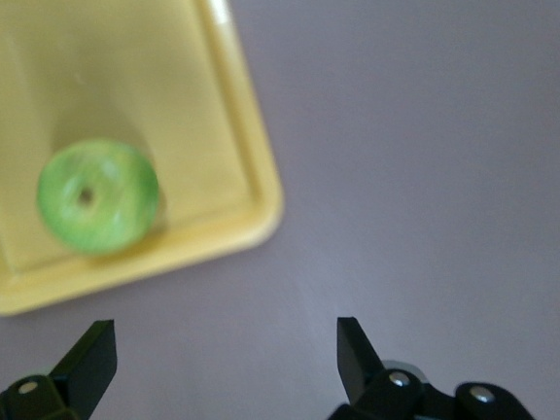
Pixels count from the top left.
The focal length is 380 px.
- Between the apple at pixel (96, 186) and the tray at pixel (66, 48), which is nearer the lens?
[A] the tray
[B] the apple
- B
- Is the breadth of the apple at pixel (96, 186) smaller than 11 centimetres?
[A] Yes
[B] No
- A
